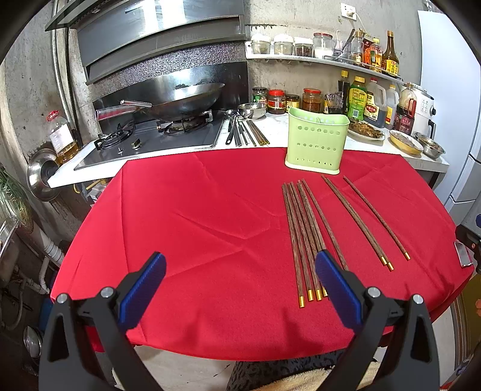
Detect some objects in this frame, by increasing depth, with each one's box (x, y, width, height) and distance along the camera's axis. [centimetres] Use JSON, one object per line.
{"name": "brown wooden chopstick", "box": [322, 176, 72, 95], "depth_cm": 23.6}
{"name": "brown wooden chopstick", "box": [302, 179, 47, 92], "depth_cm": 24.5}
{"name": "brown wooden chopstick", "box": [282, 184, 23, 124], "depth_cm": 28.0}
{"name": "brown wooden chopstick", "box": [288, 182, 37, 119], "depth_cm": 28.9}
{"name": "brown wooden chopstick", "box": [285, 184, 29, 117], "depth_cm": 31.0}
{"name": "light green plastic basket", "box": [285, 107, 65, 67], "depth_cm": 37.4}
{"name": "plate of food", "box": [348, 122, 37, 19], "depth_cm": 57.7}
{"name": "green yellow bottle", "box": [348, 76, 19, 45], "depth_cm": 66.2}
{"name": "plastic oil bottle", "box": [363, 77, 25, 51], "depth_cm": 67.5}
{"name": "black gas stove", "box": [74, 111, 150, 59], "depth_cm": 69.4}
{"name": "stainless steel bowl", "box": [237, 103, 30, 16], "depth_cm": 70.5}
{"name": "glass jar", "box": [302, 88, 20, 25], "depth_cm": 70.7}
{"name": "glass jar", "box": [267, 89, 19, 25], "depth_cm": 73.6}
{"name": "glass jar", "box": [252, 87, 16, 18], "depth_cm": 73.7}
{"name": "glass jar", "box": [286, 94, 14, 17], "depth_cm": 74.9}

